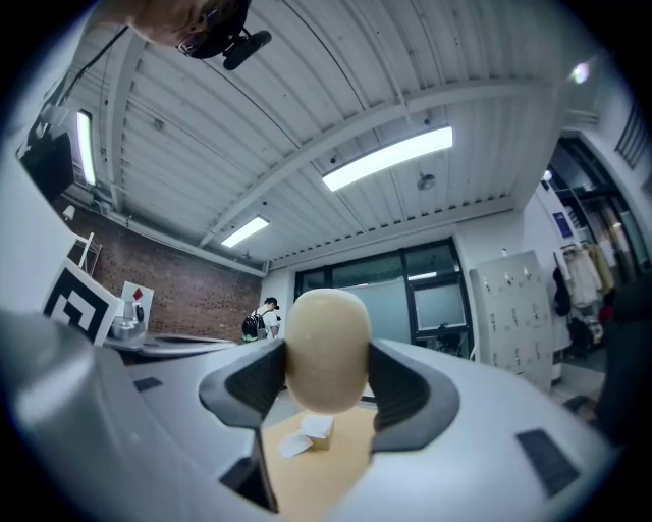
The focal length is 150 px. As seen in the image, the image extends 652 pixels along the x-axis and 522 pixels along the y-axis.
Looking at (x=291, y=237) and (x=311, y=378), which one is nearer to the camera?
(x=311, y=378)

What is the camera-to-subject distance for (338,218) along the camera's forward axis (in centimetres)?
240.9

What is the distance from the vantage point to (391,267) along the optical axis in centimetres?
273.5

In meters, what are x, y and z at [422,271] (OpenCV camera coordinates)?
(1.635, 0.150, 2.406)

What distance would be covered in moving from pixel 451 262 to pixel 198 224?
15.130 feet

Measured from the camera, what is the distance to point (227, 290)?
10.712ft

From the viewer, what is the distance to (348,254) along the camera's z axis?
9.901 feet

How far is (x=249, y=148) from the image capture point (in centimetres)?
125.6

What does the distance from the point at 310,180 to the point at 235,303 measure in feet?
10.738

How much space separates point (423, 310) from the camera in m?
2.185

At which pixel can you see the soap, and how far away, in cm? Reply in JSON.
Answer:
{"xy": [327, 349], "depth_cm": 8.2}

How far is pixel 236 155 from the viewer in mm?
1307

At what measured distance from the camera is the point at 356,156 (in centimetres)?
140.0

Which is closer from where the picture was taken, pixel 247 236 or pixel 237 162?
pixel 237 162

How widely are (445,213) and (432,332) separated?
1900 millimetres

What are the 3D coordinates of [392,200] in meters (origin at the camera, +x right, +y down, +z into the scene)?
(0.921, -0.888, 1.989)

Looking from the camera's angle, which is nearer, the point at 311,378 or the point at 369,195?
the point at 311,378

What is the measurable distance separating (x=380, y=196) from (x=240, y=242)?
287.2cm
